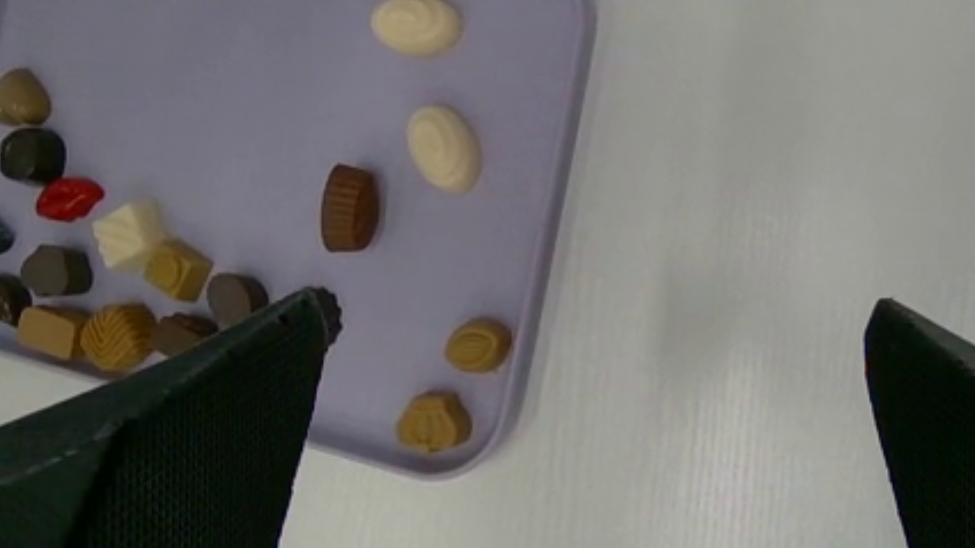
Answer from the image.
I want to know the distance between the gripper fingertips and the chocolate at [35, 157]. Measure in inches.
14.6
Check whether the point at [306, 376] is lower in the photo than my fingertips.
yes
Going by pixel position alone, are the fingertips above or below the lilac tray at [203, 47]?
below
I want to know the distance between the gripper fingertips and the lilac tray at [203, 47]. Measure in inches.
12.9
